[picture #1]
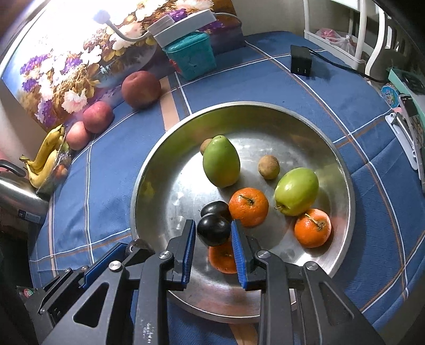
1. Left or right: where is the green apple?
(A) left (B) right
B
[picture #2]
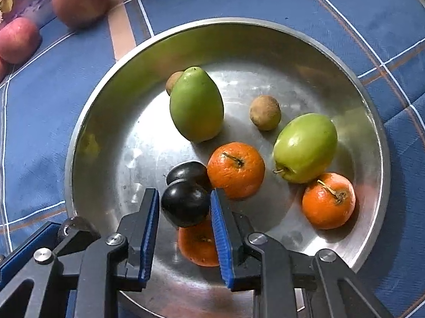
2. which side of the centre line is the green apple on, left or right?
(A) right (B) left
A
